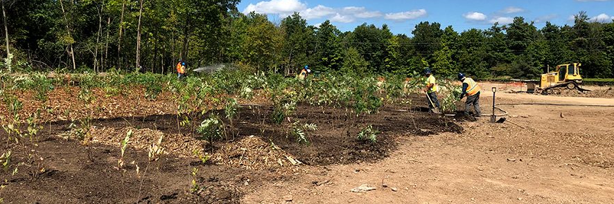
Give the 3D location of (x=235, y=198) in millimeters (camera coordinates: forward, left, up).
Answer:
(4215, 757, -1024)

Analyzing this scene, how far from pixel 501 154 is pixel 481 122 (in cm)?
399

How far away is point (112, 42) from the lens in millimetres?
29935

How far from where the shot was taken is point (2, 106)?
8949mm

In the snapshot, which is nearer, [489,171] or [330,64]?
[489,171]

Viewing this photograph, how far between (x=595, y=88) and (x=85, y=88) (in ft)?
114

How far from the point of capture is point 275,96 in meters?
8.19

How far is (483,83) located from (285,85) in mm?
37925

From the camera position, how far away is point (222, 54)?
135ft

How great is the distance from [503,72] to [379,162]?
5956cm

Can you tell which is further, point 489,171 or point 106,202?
point 489,171

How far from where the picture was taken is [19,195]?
402 cm

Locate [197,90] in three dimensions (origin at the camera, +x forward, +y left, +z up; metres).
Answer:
(8.04, 2.20, 0.22)

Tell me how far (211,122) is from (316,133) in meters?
2.88

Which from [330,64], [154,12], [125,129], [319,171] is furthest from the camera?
[330,64]

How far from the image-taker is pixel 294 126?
6.34 meters

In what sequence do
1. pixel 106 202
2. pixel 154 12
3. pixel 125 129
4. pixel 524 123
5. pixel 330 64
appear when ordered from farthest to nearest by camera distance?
pixel 330 64, pixel 154 12, pixel 524 123, pixel 125 129, pixel 106 202

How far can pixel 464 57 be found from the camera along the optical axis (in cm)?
6022

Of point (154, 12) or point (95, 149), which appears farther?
point (154, 12)

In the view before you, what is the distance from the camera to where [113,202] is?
3.91 m

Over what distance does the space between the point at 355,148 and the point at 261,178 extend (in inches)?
87.0

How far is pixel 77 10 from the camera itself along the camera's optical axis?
2939cm

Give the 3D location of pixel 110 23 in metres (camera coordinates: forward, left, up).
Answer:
(31.20, 15.34, 6.11)
